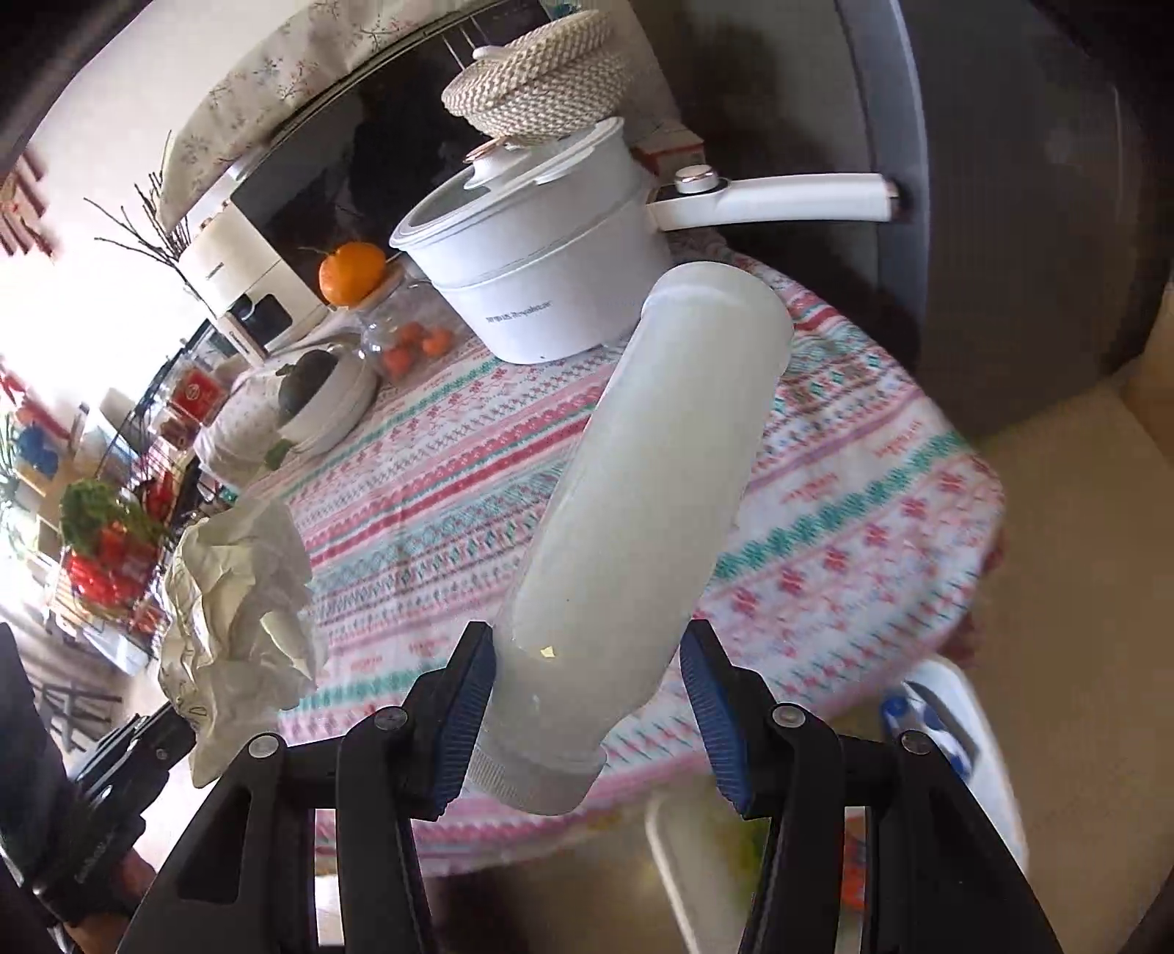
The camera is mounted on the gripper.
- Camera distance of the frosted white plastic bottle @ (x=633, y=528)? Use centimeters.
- 10.2 centimeters
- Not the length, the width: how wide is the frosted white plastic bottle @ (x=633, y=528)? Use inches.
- 1.7 inches
